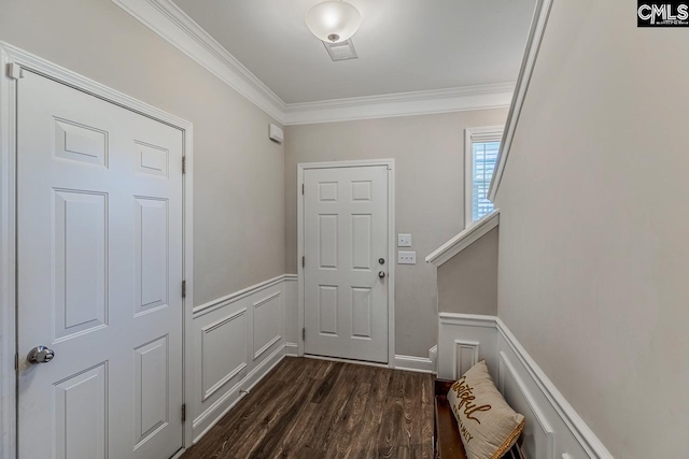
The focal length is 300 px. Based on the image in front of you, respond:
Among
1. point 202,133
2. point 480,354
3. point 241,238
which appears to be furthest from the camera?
point 241,238

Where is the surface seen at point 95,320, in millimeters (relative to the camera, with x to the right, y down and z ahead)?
(-1143, 420, 1382)

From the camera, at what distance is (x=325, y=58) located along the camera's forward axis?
7.48ft

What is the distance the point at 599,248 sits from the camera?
764 mm

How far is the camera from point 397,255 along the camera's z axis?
298cm

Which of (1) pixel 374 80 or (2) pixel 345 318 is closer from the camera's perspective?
(1) pixel 374 80

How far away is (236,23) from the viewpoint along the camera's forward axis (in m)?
1.87

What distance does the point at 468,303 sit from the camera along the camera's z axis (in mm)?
1752

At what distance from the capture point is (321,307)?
319 centimetres

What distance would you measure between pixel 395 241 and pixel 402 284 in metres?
0.43

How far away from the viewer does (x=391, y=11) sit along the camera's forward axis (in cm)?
176

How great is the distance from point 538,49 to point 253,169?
2.19 meters

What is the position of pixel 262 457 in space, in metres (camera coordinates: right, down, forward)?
(-0.50, 1.39, 1.83)

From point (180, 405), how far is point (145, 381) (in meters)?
0.36

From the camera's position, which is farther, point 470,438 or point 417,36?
point 417,36

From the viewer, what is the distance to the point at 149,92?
1.65 metres

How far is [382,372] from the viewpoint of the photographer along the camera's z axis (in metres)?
2.90

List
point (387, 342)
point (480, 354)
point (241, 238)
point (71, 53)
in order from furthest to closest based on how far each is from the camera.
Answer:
1. point (387, 342)
2. point (241, 238)
3. point (480, 354)
4. point (71, 53)

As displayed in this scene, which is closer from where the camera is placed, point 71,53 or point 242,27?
point 71,53

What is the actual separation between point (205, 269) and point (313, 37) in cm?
174

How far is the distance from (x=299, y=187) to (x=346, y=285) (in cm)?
114

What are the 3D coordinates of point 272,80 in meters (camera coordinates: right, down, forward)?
(-0.62, -1.31, 2.63)

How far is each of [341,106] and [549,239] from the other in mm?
2525
